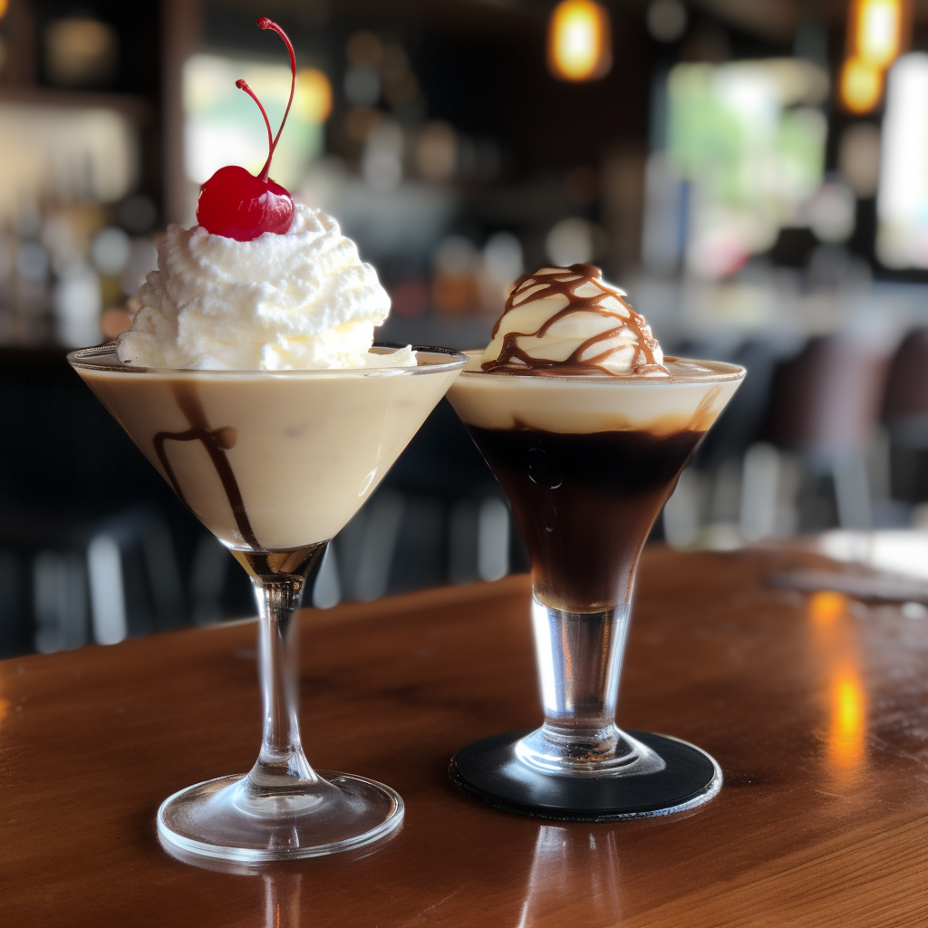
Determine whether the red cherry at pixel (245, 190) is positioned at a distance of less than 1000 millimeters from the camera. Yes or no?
yes
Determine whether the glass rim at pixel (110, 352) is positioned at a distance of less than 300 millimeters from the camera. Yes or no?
no
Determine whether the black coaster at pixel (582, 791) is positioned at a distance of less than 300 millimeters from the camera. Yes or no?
no
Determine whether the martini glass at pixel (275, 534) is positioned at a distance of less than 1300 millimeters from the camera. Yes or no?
yes
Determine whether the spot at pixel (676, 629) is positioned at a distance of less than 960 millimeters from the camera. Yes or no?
yes
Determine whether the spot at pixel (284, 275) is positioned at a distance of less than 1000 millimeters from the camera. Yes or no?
yes
